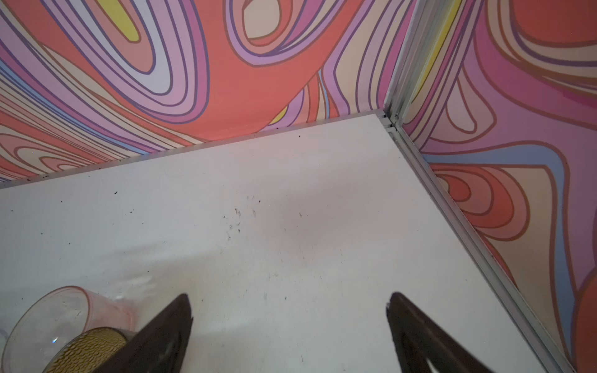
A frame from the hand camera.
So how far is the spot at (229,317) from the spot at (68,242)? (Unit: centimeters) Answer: 29.3 centimeters
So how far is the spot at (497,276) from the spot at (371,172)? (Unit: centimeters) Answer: 20.1 centimeters
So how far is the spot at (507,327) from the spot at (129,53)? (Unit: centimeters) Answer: 59.6 centimeters
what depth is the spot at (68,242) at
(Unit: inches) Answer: 13.0 inches
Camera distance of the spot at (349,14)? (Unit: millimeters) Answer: 330 millimeters
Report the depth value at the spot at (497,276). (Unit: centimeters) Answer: 26.6 centimeters
